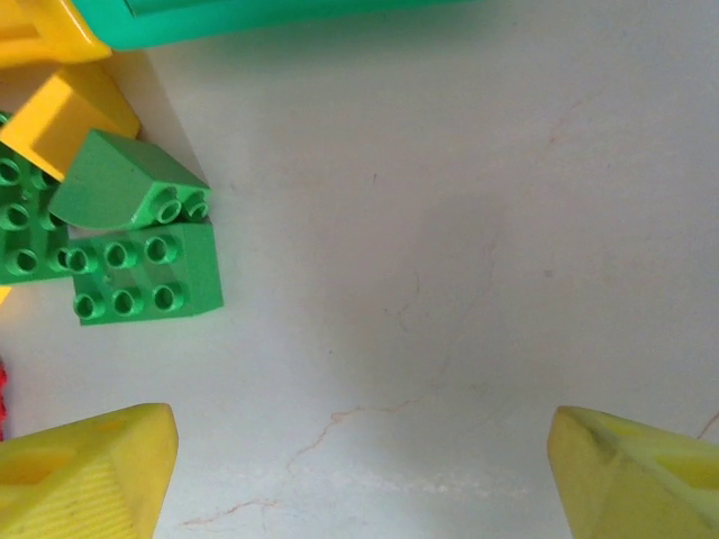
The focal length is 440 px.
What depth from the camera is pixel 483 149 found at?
5.53 inches

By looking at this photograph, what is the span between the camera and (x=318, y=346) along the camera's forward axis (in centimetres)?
15.8

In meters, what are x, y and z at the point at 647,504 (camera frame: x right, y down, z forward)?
(0.043, 0.034, 0.064)

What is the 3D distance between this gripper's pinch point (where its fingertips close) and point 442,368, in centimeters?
6.2

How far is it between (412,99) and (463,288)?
64 mm

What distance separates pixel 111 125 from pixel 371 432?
0.140 m

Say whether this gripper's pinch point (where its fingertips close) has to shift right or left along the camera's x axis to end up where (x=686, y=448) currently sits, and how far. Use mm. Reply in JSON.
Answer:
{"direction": "right", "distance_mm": 53}

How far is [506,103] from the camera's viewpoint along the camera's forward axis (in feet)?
0.452

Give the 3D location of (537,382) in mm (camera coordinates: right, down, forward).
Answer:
(59, 37, 143)

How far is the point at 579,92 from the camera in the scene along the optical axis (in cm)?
13.3

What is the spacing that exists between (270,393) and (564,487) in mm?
106

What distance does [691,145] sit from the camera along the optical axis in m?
0.128

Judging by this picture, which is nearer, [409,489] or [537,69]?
[537,69]

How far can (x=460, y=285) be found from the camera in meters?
0.146

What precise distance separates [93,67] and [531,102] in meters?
0.153

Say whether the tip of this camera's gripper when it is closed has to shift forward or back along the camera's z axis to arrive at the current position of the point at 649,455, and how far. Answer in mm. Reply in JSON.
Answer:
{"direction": "back", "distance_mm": 24}

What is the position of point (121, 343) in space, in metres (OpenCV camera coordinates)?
(-0.095, 0.030, 0.177)

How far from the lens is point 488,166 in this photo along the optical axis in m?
0.141

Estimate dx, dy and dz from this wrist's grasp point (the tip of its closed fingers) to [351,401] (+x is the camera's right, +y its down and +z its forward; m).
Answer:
(-0.004, 0.013, 0.064)

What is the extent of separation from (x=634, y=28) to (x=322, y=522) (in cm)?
19.4

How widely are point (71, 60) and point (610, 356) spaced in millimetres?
194

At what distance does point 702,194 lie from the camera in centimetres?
12.8

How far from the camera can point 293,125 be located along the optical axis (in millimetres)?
154
